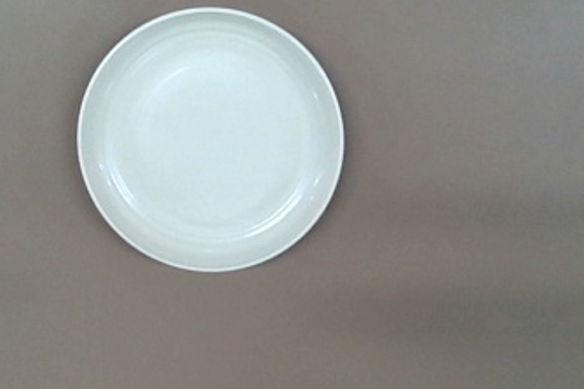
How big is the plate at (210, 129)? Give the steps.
Physical size ≈ 19.8 cm
Edges: (77, 140), (342, 140)
Size in the image = 342 − 77 = 265 px
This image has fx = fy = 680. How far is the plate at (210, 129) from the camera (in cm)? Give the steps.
Depth = focal length × physical size / size in the image = 680 × 19.8 / 265 = 50.8 cm
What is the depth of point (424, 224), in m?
0.540
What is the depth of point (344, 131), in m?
0.523
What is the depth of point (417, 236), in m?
0.543
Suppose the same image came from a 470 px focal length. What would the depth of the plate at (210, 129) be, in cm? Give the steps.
Depth = focal length × physical size / size in the image = 470 × 19.8 / 265 = 35.1 cm
